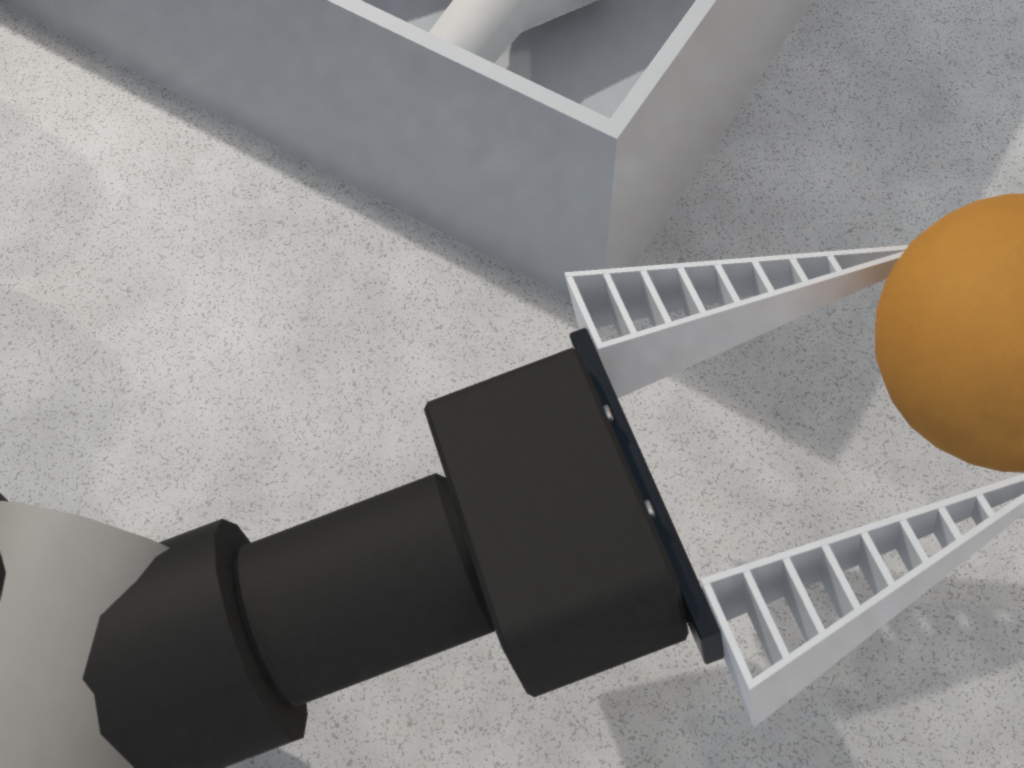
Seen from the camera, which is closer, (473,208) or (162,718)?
(162,718)

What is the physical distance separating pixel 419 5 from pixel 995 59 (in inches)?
10.73

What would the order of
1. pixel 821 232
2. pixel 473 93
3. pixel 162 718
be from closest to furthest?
pixel 162 718 → pixel 473 93 → pixel 821 232

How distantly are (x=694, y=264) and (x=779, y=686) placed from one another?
0.14 meters

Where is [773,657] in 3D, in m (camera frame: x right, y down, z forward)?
(0.071, 0.074, 0.335)

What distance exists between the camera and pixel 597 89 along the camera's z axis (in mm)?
573

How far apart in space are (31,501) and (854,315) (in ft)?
1.13

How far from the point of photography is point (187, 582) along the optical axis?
340mm

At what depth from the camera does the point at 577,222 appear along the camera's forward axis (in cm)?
47.3

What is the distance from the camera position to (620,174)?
44.2cm

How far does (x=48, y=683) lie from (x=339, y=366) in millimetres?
211

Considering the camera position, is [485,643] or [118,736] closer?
[118,736]

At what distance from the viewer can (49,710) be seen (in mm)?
327

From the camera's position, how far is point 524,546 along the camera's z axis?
13.36 inches

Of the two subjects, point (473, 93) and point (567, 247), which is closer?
point (473, 93)

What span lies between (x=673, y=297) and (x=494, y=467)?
9.4 cm

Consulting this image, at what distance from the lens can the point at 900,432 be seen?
49.7cm

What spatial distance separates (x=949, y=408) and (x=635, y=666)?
0.549ft

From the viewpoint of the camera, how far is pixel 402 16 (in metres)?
0.59

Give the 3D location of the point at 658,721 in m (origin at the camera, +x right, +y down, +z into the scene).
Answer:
(0.053, 0.122, 0.449)

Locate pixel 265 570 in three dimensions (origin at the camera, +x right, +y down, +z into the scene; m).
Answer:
(-0.069, 0.052, 0.349)

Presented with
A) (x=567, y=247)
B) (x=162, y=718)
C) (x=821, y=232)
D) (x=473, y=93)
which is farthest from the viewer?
(x=821, y=232)

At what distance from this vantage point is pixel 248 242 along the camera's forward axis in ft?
1.78
